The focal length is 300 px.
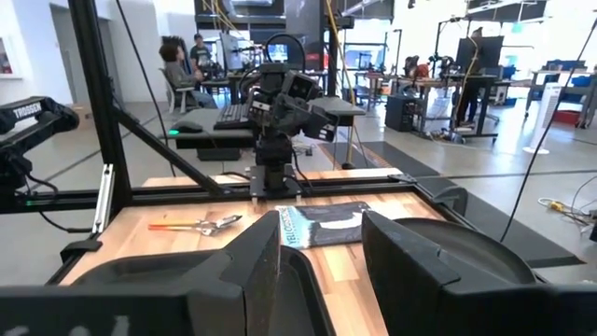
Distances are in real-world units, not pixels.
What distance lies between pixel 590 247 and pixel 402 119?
3047 millimetres

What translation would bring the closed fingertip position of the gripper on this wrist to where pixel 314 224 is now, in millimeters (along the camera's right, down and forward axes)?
(28, 95, 514)

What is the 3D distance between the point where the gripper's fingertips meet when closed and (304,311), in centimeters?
34.9

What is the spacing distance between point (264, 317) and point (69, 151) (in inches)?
186.08

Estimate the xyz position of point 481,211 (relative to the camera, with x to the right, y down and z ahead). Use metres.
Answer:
(1.487, 0.336, 2.391)

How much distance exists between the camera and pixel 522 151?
154.14 inches

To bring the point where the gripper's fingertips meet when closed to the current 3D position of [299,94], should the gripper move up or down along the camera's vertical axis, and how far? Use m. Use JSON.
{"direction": "up", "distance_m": 0.161}

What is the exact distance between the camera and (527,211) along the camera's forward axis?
2456 mm

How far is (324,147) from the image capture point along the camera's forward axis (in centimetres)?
372.4

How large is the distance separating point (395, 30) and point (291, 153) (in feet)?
17.190

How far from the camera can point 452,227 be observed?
22.39 inches

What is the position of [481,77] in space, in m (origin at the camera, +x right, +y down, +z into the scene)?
(2.344, -1.166, 3.764)

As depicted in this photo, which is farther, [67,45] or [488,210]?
[67,45]

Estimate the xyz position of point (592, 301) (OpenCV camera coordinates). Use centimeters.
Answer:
(3.4, 1.5, 3.4)

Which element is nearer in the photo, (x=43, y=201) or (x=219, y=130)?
(x=43, y=201)

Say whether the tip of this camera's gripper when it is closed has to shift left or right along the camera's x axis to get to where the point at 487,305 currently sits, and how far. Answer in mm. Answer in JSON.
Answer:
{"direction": "right", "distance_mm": 18}

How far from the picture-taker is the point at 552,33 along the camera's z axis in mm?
4797

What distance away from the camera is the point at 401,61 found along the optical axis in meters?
5.202

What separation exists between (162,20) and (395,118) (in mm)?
4184

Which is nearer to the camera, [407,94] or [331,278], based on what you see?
[331,278]

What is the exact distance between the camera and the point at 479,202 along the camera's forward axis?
8.368 ft

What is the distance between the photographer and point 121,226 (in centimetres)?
62.4

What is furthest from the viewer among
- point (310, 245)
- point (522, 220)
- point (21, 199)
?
point (522, 220)

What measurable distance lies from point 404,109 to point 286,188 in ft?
14.430

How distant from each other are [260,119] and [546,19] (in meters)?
6.349

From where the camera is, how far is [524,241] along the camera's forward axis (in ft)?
6.722

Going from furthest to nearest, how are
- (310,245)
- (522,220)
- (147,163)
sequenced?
(147,163) > (522,220) > (310,245)
